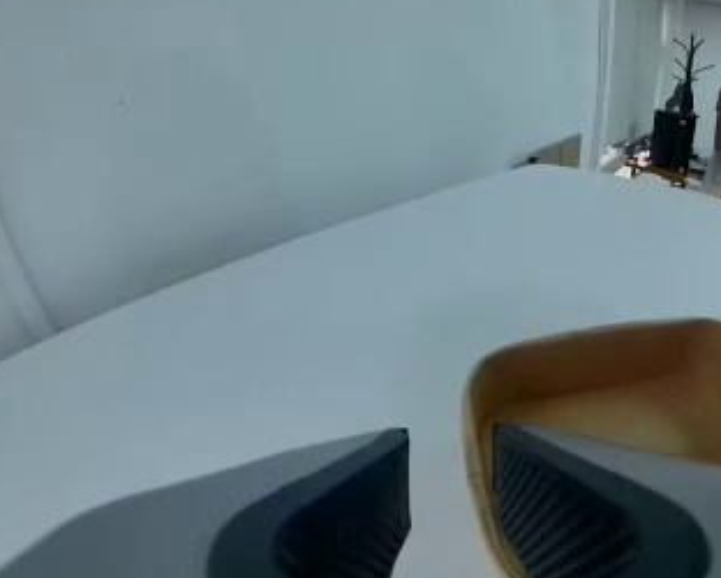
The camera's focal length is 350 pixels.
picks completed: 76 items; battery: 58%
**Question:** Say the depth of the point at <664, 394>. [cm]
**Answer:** Estimated at 14.3 centimeters.

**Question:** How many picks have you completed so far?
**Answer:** 76 items

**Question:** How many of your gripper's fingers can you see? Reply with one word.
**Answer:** Two

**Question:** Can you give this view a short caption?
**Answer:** Gripper above a white table

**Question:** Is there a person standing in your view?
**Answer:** No, there's nobody in view.

